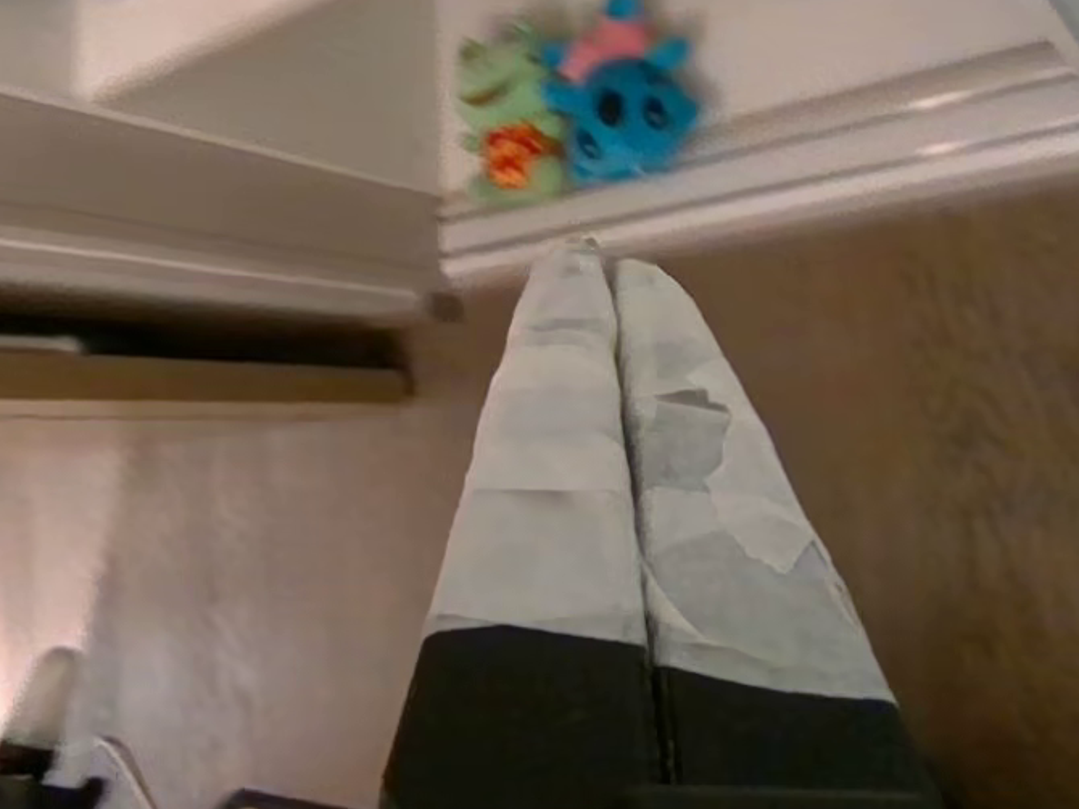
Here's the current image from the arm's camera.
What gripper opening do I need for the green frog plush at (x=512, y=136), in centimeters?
9.5 centimeters
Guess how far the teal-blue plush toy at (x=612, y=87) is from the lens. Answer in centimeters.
96.6 centimeters
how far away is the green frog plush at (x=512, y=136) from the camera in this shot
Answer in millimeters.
1062 millimeters
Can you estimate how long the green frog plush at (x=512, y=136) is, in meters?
0.170 meters
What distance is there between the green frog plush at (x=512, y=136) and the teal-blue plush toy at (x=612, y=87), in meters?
0.136 meters
